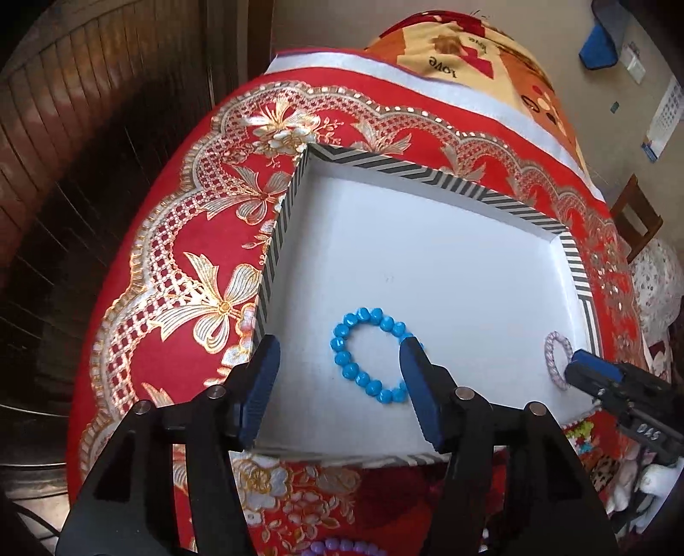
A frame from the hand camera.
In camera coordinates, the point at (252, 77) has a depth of 48.4cm.
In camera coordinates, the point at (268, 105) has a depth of 25.9cm.
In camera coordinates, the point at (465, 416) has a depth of 6.5cm.
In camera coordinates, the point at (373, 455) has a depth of 13.4cm.
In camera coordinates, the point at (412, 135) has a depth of 26.9cm.
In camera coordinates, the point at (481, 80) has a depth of 29.3cm.
